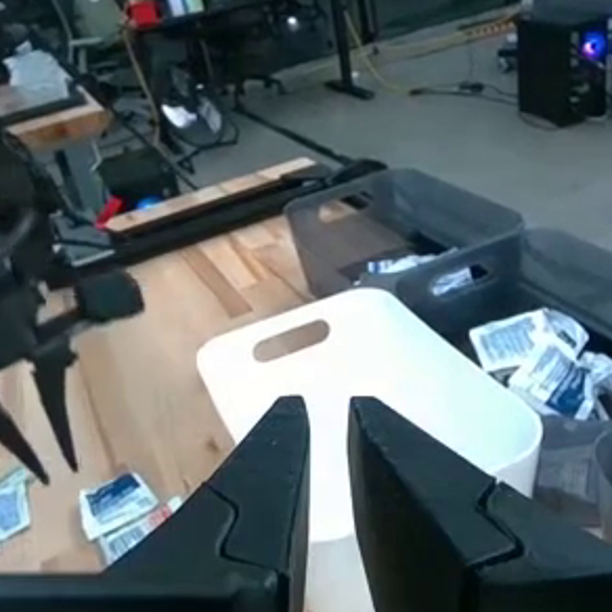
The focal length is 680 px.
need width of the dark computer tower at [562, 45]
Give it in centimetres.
40.9 cm
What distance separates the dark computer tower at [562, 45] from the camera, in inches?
119.0 in
